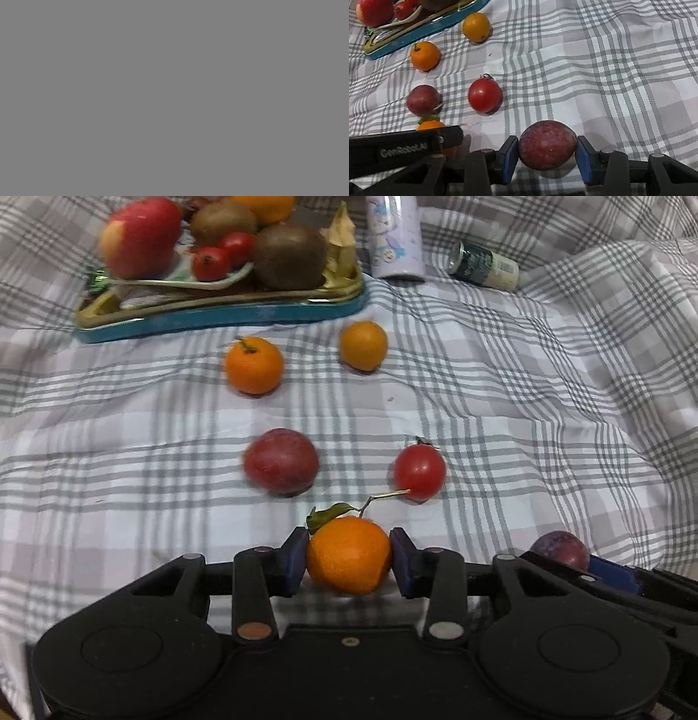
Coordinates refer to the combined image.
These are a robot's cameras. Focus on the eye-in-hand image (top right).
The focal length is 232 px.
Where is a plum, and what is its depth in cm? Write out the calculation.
Location: (547, 149)
Opposite edges: (526, 165), (566, 125)
Apparent span = sqrt((566 - 526)**2 + (165 - 125)**2) = 57 px
Real span ~ 3.5 cm
Distance from the camera = focal length * real span / apparent span = 232 * 3.5 / 57 = 14.2 cm
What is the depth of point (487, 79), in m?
0.231
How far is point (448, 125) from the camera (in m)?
0.239
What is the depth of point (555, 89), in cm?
22.9
